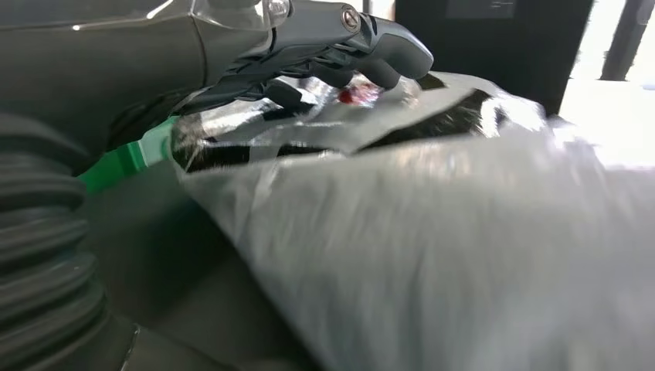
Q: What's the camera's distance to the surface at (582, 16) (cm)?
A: Approximately 25.9 cm.
